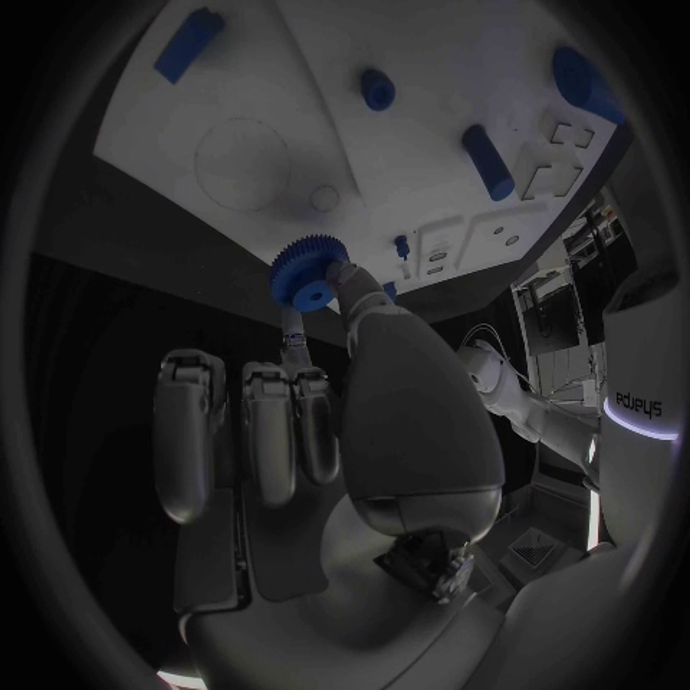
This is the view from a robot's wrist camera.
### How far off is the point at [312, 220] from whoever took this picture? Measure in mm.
151 mm

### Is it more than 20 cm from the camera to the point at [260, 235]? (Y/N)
N

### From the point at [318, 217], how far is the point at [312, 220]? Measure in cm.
0.5 cm

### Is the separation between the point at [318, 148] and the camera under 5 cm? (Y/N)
N

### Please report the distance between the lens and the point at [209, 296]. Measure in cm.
22.2 cm

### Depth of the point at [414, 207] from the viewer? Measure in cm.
15.3 cm

